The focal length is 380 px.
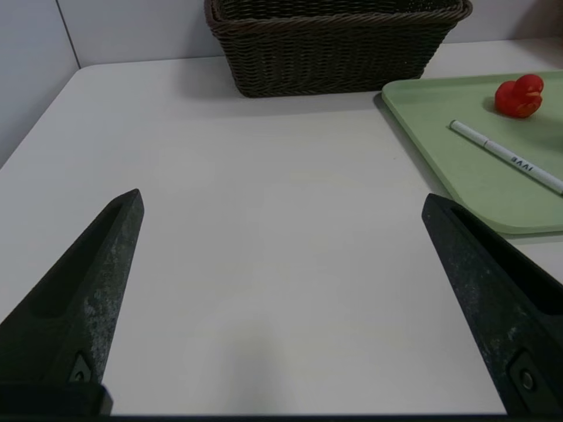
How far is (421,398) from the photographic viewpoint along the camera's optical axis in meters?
0.206

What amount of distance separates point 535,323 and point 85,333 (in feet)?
0.295

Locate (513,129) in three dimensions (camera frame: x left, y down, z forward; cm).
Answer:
(-24.1, -8.5, 41.2)

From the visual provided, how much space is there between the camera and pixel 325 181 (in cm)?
34.9

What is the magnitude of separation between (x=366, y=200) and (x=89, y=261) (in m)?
0.271

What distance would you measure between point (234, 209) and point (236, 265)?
0.203 feet

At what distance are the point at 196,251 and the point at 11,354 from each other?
8.74 inches

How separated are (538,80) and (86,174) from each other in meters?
0.471

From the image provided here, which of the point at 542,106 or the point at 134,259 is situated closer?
the point at 134,259

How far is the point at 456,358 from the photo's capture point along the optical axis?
0.733 feet

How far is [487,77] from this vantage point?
489 mm

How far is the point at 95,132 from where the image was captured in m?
0.420

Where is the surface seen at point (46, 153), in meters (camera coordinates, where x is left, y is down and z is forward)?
(0.255, -0.062, 0.388)

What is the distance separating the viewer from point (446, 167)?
361mm

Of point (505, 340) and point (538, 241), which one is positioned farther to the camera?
point (538, 241)

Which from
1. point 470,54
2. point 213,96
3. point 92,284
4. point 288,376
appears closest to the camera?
point 92,284

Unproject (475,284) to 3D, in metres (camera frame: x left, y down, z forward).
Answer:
(-0.048, 0.018, 0.098)

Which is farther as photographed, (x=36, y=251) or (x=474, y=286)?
(x=36, y=251)

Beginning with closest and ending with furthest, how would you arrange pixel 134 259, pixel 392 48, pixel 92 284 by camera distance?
1. pixel 92 284
2. pixel 134 259
3. pixel 392 48

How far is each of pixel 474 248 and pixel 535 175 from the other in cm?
30.5

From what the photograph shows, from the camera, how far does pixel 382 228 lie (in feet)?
0.994

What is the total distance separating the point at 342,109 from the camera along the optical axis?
1.496 feet

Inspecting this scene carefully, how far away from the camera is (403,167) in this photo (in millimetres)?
365
